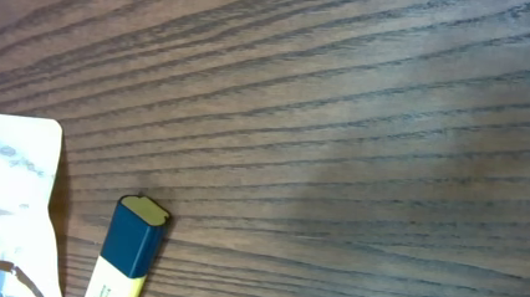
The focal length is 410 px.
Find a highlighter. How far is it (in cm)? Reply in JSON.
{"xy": [141, 218], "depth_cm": 18.2}
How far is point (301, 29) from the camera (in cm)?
15.1
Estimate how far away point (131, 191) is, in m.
0.20
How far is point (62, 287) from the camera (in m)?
0.23
